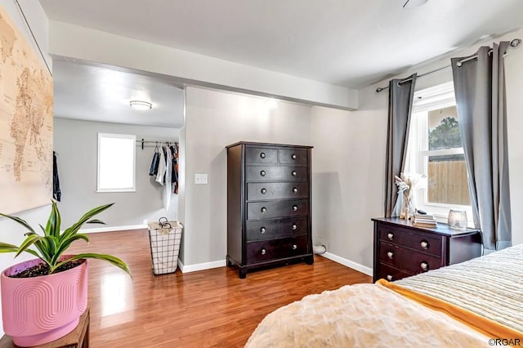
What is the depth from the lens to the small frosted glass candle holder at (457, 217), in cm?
204.9
